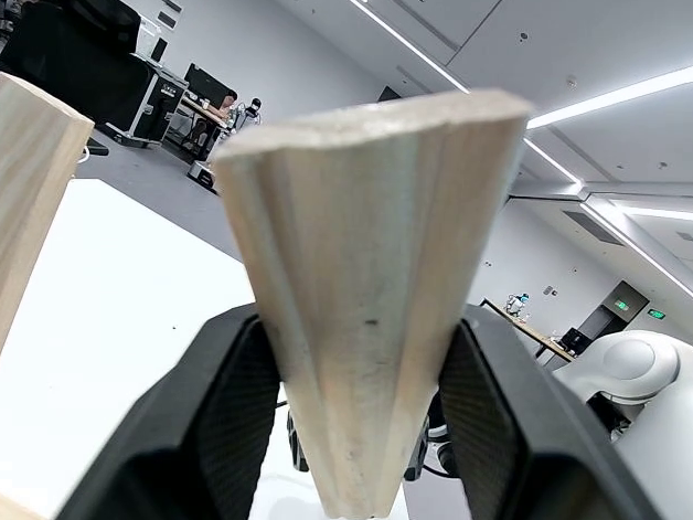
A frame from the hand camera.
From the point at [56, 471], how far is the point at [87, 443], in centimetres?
Best guess: 3.0cm.
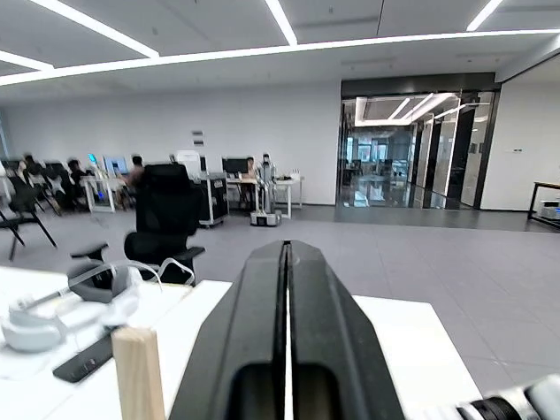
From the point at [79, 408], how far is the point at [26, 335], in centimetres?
Best guess: 25.3cm.
